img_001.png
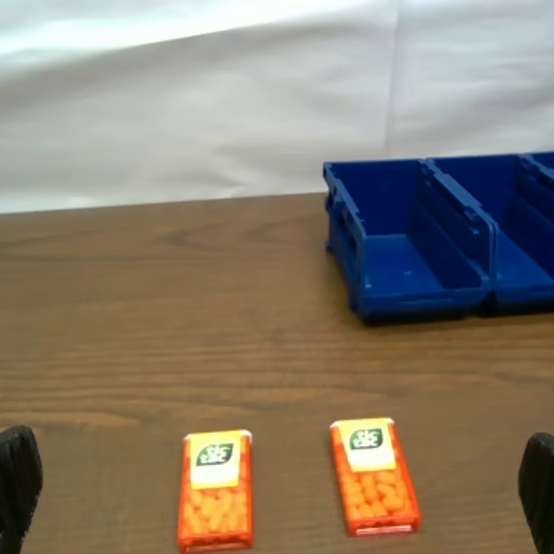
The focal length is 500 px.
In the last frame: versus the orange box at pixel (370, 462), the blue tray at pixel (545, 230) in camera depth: farther
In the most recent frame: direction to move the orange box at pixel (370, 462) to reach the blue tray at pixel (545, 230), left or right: right
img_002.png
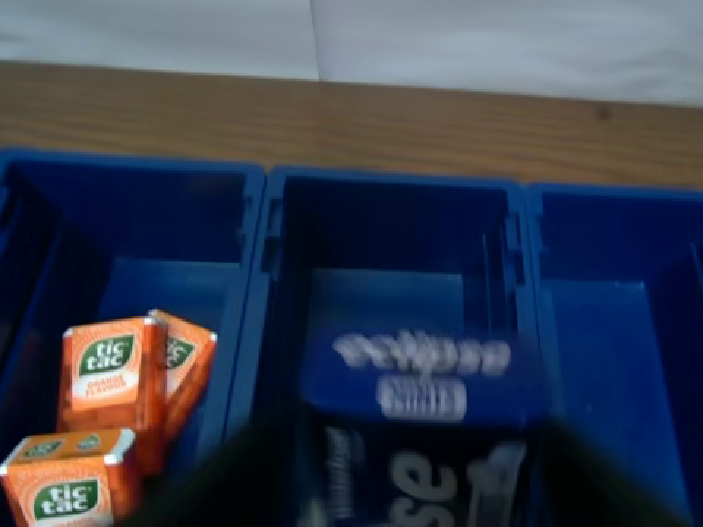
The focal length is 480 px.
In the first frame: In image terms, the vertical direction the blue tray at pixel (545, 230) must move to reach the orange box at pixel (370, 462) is down.
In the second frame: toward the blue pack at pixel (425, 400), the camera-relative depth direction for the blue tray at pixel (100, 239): closer
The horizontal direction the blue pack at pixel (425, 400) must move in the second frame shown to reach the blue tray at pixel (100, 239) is left.
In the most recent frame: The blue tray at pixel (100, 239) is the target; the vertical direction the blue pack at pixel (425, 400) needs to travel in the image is up.
